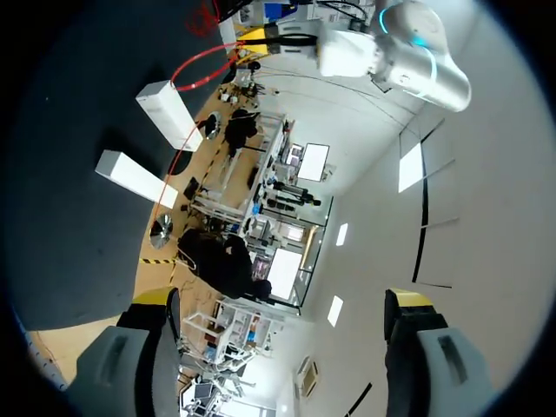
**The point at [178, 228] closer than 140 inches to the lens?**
yes

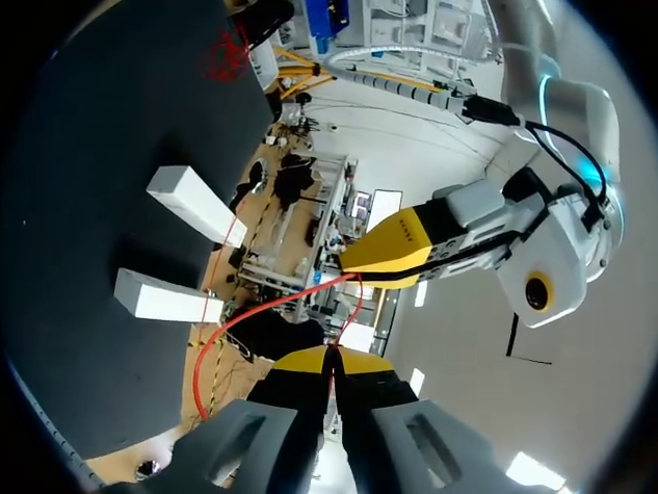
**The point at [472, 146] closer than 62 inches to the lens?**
no

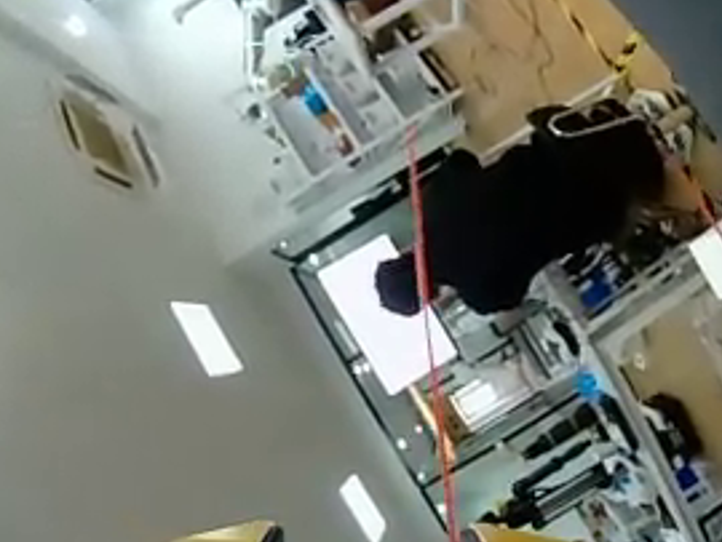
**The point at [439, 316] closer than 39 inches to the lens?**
no

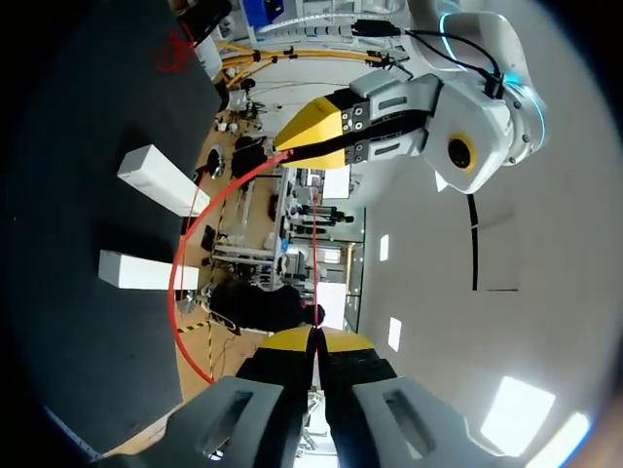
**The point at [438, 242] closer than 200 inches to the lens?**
yes

